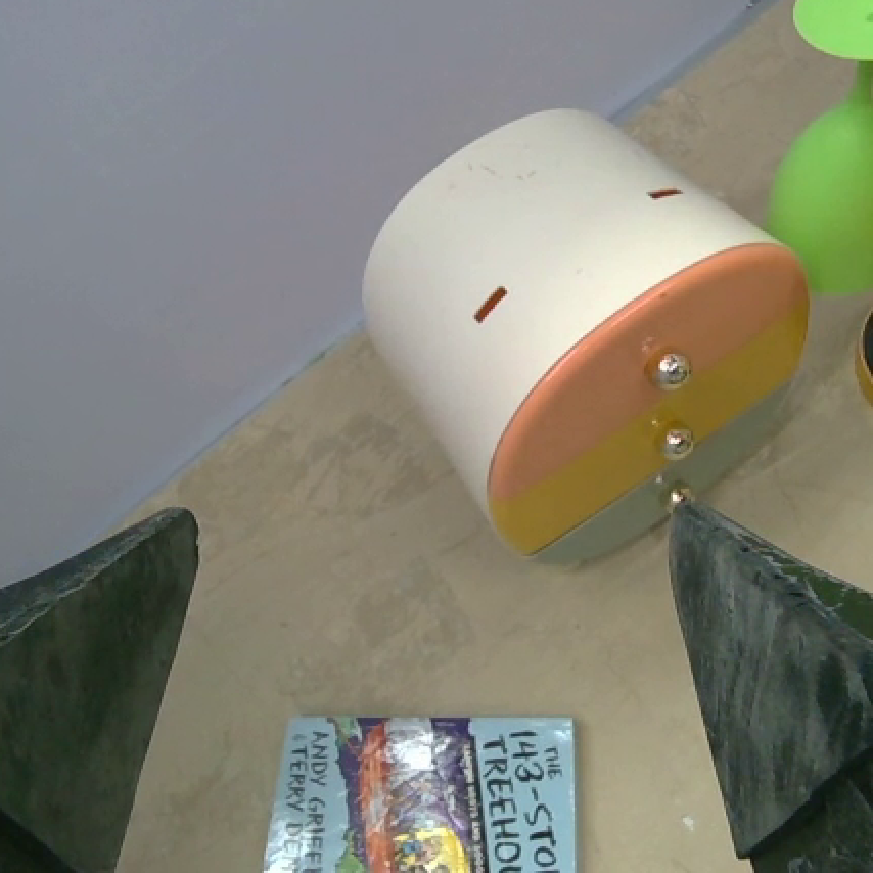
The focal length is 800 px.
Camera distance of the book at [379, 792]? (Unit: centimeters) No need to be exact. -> 51
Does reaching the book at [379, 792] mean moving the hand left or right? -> left
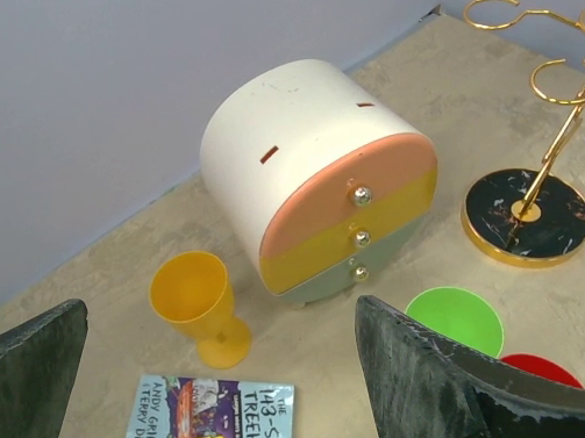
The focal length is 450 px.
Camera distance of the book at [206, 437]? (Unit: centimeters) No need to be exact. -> 52
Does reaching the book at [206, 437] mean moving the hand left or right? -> left
